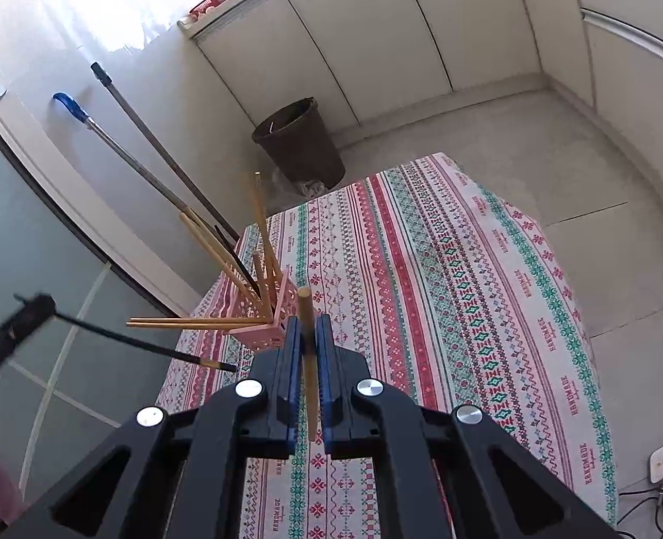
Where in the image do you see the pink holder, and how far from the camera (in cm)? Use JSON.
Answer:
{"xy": [266, 329], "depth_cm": 32.4}

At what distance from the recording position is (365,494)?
0.256 m

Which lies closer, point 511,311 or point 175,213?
point 511,311

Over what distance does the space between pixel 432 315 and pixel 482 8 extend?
1089mm

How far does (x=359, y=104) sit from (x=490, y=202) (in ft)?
2.917

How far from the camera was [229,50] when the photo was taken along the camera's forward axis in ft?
3.110

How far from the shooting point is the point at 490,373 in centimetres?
28.1

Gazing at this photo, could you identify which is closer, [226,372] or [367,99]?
[226,372]

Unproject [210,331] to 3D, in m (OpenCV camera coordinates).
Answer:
(-0.208, 0.110, 0.518)

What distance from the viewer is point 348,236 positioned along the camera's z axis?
0.502m

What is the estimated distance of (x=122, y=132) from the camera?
0.630m

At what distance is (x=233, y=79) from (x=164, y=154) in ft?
2.003

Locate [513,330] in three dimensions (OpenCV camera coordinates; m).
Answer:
(0.194, 0.067, 0.295)

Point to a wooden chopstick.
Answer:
(310,373)

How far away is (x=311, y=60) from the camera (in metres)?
0.975

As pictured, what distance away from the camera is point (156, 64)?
0.746 m

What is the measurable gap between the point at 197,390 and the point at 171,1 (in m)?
1.365

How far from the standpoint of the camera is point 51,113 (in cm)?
42.5

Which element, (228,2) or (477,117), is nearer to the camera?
(228,2)
